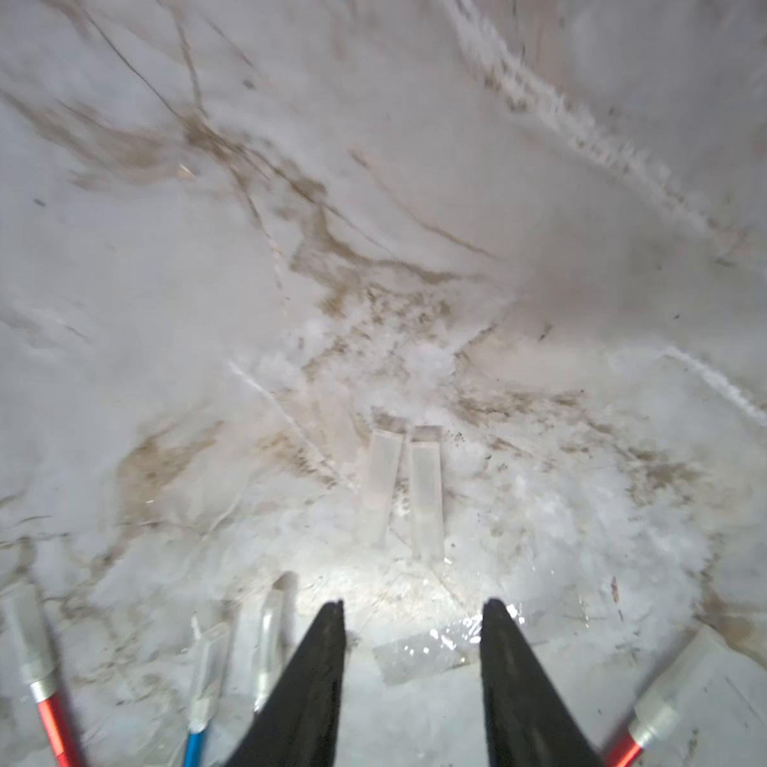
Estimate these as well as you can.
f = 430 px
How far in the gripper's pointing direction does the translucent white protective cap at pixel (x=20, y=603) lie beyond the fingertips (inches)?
Approx. 2.9 in.
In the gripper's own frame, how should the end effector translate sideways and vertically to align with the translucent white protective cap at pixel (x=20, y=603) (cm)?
It's 18.9 cm left and 9.2 cm down.
